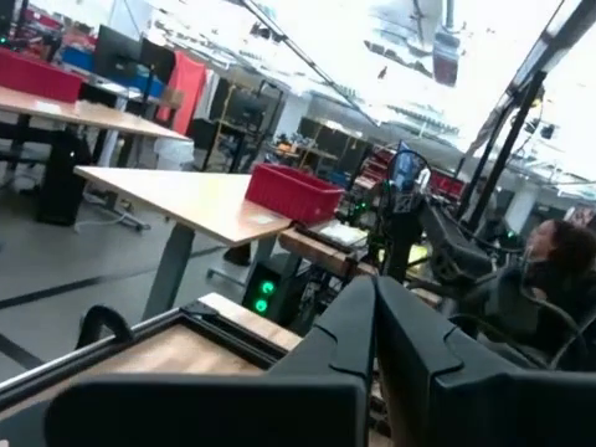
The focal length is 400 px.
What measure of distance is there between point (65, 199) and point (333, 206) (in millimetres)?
2191

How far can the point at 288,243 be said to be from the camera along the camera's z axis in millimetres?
1955

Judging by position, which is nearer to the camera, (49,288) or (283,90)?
(49,288)

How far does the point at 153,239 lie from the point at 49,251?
3.032 ft

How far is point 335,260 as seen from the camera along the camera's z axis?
6.126 ft

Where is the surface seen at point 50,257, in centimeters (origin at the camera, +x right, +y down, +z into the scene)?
(-163.8, 22.8, 284.8)

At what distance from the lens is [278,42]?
5.502 m

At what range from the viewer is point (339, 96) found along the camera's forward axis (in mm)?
5368

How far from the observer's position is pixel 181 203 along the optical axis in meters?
1.810

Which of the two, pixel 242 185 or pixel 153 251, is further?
pixel 153 251

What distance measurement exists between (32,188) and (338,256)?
126.18 inches

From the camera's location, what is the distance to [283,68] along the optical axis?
556.7 centimetres

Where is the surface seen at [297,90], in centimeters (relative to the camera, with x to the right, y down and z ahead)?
(0.6, -182.8, 554.9)

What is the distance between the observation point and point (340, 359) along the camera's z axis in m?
0.062

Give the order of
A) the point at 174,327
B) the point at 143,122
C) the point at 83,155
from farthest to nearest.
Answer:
the point at 143,122
the point at 83,155
the point at 174,327

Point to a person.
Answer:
[561, 268]

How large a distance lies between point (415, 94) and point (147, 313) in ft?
13.958

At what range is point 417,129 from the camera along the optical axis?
505.6 centimetres
